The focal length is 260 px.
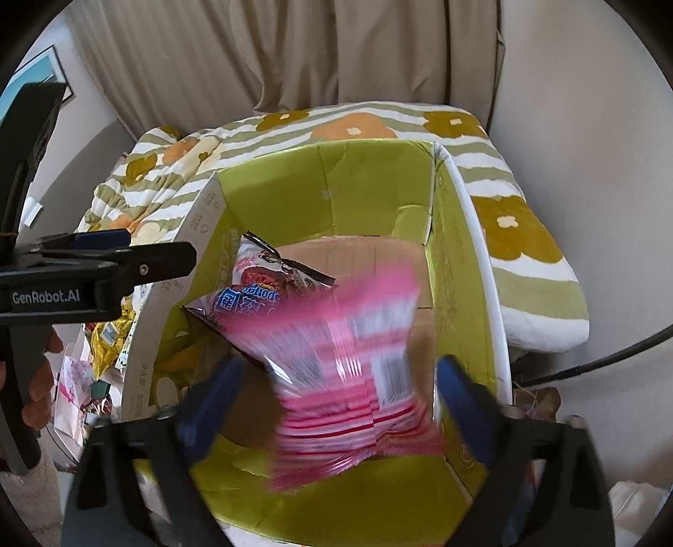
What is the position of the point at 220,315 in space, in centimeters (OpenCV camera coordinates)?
(-10.2, 2.4, 20.4)

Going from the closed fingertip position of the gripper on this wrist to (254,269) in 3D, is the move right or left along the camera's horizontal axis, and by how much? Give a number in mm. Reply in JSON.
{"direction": "left", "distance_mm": 79}

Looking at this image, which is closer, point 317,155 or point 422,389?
point 422,389

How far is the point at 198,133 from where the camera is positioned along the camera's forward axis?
1.11 meters

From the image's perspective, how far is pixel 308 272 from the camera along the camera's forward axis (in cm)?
25.8

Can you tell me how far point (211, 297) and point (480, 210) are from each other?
22.67 inches

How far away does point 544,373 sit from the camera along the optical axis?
46.1 cm

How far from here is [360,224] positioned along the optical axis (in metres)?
0.32

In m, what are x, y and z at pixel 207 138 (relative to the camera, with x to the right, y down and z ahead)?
(-0.636, -0.721, 0.977)

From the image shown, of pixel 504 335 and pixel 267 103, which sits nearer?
pixel 504 335

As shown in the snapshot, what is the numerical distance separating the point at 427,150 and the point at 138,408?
1.167ft

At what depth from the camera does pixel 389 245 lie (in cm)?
31.2

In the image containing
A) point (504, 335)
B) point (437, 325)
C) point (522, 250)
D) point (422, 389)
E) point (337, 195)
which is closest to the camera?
point (504, 335)

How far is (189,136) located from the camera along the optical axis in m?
1.05

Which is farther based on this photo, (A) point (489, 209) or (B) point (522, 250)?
(A) point (489, 209)

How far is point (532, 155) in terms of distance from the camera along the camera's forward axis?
2.189ft

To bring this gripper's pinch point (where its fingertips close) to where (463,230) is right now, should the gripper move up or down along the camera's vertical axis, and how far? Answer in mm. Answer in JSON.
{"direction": "up", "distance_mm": 79}

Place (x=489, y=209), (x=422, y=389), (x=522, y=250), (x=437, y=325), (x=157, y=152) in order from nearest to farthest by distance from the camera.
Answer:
1. (x=422, y=389)
2. (x=437, y=325)
3. (x=522, y=250)
4. (x=489, y=209)
5. (x=157, y=152)

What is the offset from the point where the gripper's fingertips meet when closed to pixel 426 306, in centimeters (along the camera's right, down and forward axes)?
(9.3, -1.5, 13.5)

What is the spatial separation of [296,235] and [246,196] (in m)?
0.09

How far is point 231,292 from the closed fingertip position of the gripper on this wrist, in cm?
13.1

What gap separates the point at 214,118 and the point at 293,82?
0.57 m

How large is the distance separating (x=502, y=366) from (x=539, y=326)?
330 millimetres

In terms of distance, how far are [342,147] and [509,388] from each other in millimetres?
263

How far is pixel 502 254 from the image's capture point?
1.343ft

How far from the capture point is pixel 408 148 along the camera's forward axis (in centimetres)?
23.6

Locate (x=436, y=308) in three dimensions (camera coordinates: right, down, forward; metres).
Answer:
(0.101, 0.021, 0.251)
